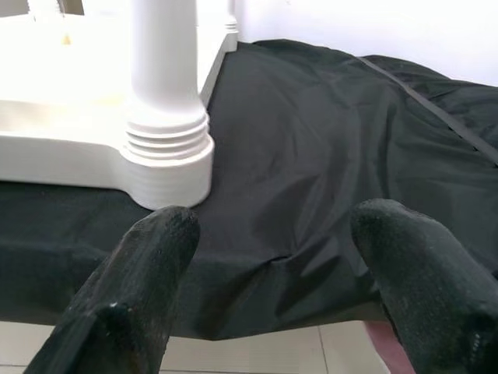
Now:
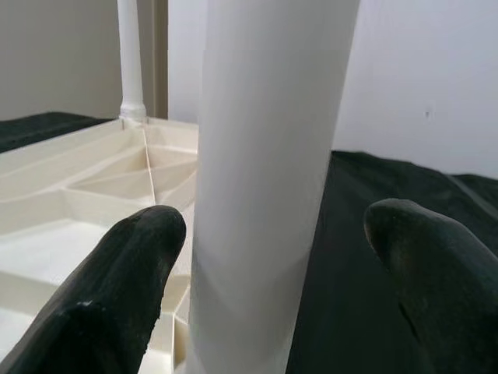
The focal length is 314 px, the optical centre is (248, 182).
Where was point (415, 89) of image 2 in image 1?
out of view
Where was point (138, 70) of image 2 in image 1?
out of view
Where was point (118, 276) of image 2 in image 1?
on the gripper
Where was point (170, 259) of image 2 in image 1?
on the gripper
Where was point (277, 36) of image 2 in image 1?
out of view
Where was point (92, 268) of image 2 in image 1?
on the gripper
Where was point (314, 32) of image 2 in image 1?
out of view
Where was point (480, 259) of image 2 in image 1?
on the gripper
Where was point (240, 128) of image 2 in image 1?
out of view
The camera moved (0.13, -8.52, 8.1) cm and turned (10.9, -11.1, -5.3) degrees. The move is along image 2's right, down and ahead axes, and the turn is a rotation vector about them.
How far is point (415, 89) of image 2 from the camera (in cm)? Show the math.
In image 1: out of view, so can't triangulate
Depth ≈ 53.4 cm
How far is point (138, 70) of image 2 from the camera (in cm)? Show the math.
In image 1: out of view, so can't triangulate
Depth ≈ 57.2 cm
